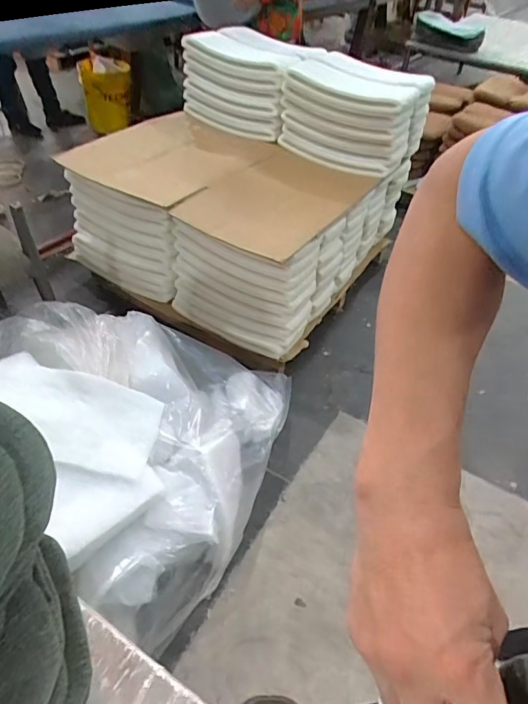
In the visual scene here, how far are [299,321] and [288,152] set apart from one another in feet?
2.432

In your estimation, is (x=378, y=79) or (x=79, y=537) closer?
(x=79, y=537)

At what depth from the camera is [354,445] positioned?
5.067 ft

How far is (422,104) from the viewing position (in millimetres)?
1603

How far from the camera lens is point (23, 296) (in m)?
1.842

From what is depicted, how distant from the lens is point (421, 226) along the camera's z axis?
12.99 inches

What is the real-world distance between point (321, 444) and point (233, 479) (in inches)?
15.47

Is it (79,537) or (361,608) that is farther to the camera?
(79,537)

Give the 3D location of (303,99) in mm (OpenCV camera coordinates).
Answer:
(142, -915, 1761)

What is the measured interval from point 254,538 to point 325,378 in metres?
0.673

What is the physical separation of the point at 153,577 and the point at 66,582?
0.665 m

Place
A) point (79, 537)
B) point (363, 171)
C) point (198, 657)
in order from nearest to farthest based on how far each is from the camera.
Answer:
point (79, 537) → point (198, 657) → point (363, 171)

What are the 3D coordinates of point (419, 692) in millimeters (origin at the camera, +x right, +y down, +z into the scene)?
(82, 180, 257)

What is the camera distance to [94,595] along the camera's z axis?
100.6 cm

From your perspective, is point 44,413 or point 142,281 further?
point 142,281

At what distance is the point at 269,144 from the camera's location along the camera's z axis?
196.0cm

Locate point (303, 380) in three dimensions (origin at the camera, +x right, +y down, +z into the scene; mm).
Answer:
(139, 98, 1694)

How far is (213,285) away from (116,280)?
465 millimetres

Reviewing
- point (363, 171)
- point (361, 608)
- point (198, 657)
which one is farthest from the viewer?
point (363, 171)

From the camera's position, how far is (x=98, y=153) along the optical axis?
1.614 meters

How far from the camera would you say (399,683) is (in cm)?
26.3

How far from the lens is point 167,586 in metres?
1.080

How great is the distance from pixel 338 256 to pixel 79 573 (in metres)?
1.281
